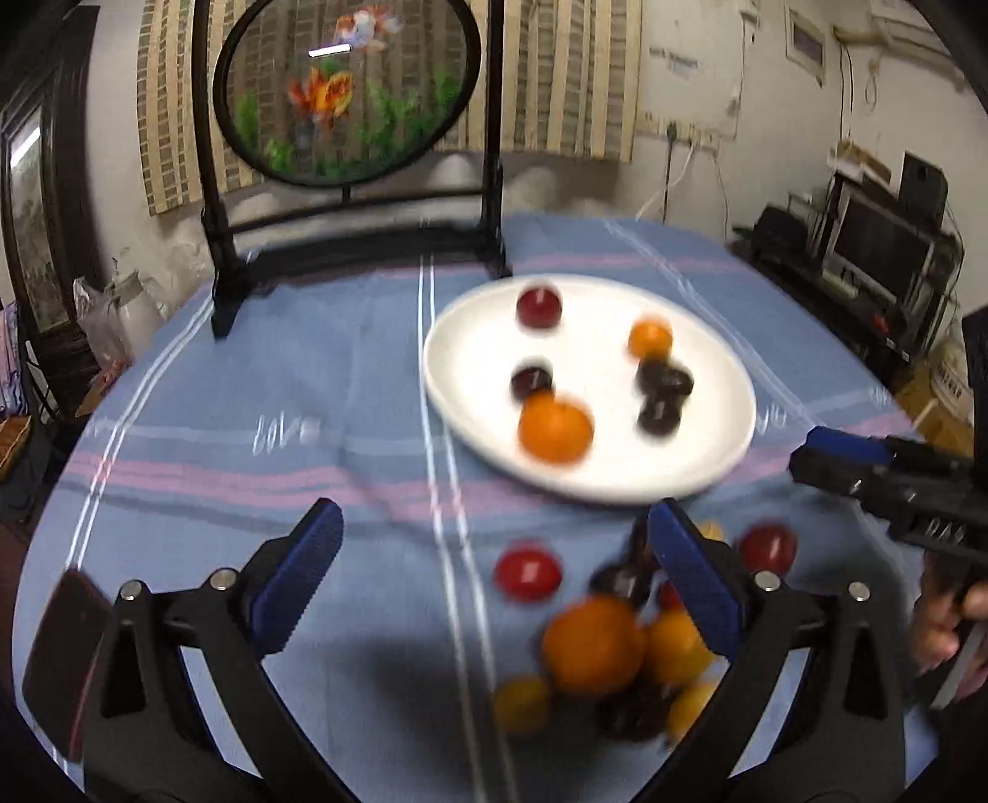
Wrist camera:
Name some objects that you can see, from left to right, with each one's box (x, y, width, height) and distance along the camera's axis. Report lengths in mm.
- white plate: [424, 274, 332, 230], 307 mm
- small yellow fruit: [492, 675, 60, 61], 114 mm
- red fruit: [494, 545, 69, 57], 160 mm
- dark purple fruit: [511, 364, 42, 39], 254 mm
- red fruit: [516, 286, 46, 43], 322 mm
- orange fruit: [518, 392, 75, 73], 209 mm
- orange fruit: [542, 596, 103, 101], 119 mm
- dark purple fruit: [590, 563, 64, 47], 155 mm
- orange fruit: [628, 317, 45, 42], 302 mm
- dark purple fruit: [636, 359, 58, 39], 265 mm
- dark purple fruit: [638, 397, 43, 40], 234 mm
- orange fruit: [645, 608, 68, 78], 118 mm
- red fruit: [656, 581, 29, 29], 152 mm
- red fruit: [738, 523, 60, 55], 150 mm

